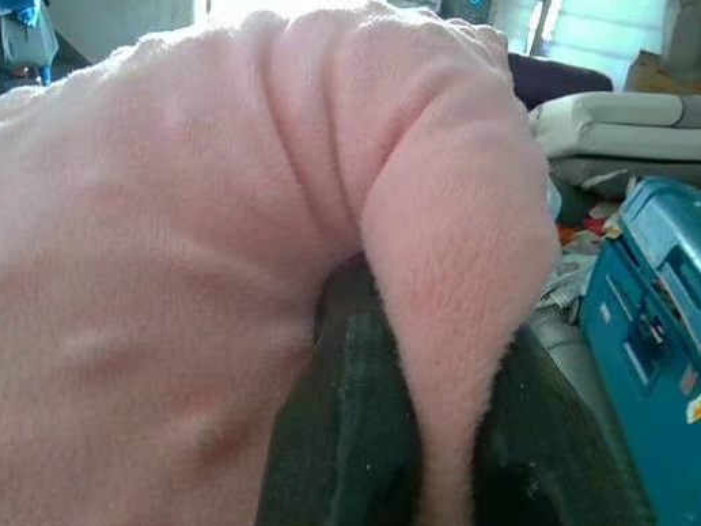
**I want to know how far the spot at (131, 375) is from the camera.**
The spot at (131, 375) sits about 8.0 centimetres away.

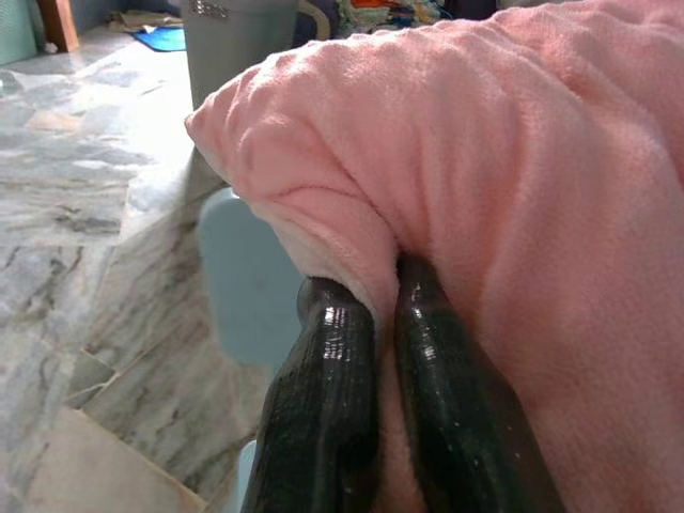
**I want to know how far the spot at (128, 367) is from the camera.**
The spot at (128, 367) sits about 94.0 centimetres away.

